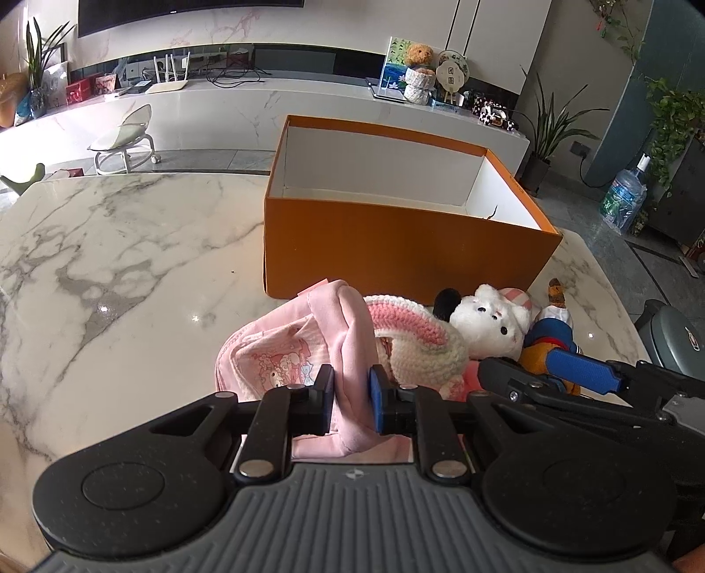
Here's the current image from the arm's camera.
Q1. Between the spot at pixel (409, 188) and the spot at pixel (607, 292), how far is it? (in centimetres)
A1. 39.8 cm.

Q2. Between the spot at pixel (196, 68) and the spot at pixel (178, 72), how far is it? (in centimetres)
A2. 9.6 cm.

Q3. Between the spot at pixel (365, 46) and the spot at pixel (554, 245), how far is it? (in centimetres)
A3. 149.5 cm.

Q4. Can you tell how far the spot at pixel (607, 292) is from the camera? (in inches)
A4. 17.9 in.

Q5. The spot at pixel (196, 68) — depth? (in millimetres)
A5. 1196 mm.

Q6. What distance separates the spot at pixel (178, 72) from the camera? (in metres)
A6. 1.165 m.

